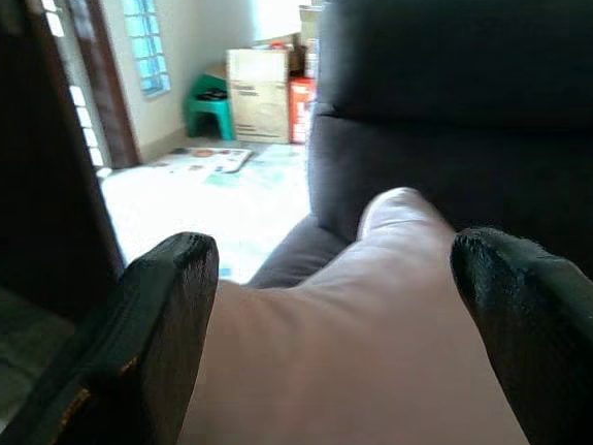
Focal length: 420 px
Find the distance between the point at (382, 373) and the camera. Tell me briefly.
Depth: 24.1 cm.

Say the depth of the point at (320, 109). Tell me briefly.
I'd say 65.6 cm.

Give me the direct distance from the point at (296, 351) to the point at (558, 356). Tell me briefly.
Best guess: 18.6 cm.

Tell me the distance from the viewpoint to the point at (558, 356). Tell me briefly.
The depth is 6.4 cm.

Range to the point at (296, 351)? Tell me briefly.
23.8 cm.

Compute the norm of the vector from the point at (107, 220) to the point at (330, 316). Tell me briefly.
About 80.7 cm apart.

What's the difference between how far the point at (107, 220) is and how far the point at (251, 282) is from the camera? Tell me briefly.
By about 34.3 cm.

